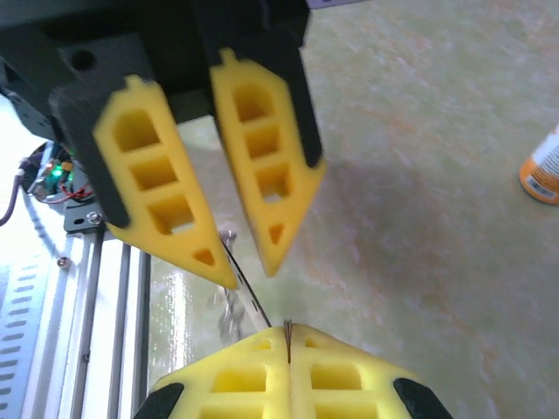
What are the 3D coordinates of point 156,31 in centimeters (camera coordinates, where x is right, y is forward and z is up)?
(-3.6, 9.8, 5.2)

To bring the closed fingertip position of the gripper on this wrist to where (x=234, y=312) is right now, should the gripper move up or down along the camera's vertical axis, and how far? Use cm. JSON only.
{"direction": "down", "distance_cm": 5.2}

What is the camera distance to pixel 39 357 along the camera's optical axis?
28.8cm

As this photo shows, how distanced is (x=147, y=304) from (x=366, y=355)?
0.28 meters

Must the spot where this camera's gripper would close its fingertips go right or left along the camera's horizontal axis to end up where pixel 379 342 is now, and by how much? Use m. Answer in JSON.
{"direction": "right", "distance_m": 0.077}

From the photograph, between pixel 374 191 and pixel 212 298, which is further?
pixel 374 191

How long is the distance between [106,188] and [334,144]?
0.32m

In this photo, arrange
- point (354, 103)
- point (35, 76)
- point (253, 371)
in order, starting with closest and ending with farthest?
1. point (253, 371)
2. point (35, 76)
3. point (354, 103)

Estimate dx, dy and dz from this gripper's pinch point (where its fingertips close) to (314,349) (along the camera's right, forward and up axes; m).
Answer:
(0.006, -0.017, 0.005)

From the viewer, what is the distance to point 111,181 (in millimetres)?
90

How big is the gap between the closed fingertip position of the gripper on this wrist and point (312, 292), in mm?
210

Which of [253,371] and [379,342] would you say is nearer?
[253,371]

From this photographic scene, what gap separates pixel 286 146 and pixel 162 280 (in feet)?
0.84

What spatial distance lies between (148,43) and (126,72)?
0.059ft

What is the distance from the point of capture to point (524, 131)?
368 millimetres

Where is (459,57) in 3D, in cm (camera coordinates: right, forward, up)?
(23.0, 43.5, 19.8)

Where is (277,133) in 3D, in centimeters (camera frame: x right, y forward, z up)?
(-0.1, 10.0, 2.3)

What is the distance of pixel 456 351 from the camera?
266mm

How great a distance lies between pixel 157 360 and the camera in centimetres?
28.0

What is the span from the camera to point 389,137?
37.8 centimetres

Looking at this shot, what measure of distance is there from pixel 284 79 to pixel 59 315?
31.8 cm

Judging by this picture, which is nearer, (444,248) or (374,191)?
(444,248)

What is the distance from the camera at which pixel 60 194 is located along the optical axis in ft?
1.20

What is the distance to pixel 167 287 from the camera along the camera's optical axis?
1.017ft

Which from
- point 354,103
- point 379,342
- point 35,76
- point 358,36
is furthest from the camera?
point 358,36

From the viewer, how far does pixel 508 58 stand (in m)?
0.43

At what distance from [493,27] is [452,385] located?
0.46 m
